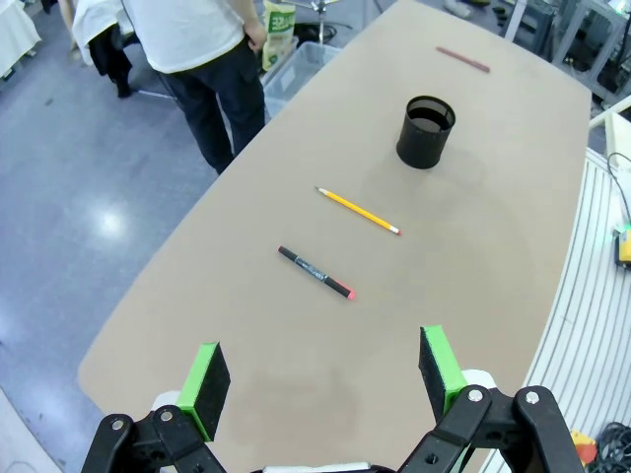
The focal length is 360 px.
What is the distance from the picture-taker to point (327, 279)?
518mm

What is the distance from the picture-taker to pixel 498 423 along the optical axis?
0.278 feet

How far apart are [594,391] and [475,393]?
75.1 centimetres

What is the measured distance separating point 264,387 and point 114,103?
2282 mm

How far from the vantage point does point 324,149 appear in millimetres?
620

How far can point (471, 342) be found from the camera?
1.581ft

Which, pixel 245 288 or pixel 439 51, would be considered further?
pixel 439 51

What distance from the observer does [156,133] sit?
6.062 ft

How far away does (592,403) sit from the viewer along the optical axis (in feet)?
1.757

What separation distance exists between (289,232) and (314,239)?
0.041 meters

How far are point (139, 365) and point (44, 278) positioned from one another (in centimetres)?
158.9

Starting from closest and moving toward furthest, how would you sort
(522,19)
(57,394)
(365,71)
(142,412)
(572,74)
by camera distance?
1. (142,412)
2. (365,71)
3. (57,394)
4. (572,74)
5. (522,19)

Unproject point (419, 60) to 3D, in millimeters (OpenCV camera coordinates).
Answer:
(232, -417, 718)

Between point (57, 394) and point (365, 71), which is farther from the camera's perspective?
point (57, 394)

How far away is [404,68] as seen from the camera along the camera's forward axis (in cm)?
70.6

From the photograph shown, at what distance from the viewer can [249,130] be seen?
1253 mm

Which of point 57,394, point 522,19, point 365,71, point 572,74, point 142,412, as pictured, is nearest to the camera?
point 142,412

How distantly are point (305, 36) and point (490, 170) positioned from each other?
189.4 cm

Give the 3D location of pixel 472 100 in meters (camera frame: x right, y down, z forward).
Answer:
(0.330, -0.306, 0.669)

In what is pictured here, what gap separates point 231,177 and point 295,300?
0.801 feet

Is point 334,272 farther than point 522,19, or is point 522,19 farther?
point 522,19

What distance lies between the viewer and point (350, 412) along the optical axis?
0.451 m

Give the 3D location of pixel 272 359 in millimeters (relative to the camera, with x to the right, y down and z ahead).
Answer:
(-63, 162, 483)
